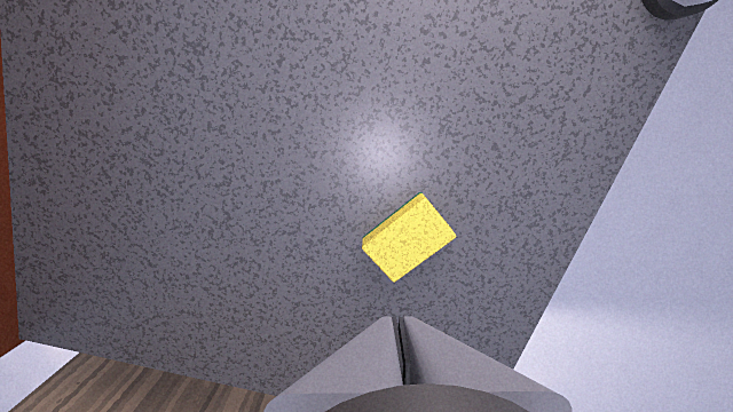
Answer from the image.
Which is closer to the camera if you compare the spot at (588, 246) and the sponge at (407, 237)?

the sponge at (407, 237)

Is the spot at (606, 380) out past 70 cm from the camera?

yes

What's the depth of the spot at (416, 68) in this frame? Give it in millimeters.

approx. 374 mm

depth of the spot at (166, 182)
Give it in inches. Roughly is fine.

approx. 16 in

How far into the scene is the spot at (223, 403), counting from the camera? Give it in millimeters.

approx. 652 mm

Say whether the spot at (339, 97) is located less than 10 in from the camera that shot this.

no

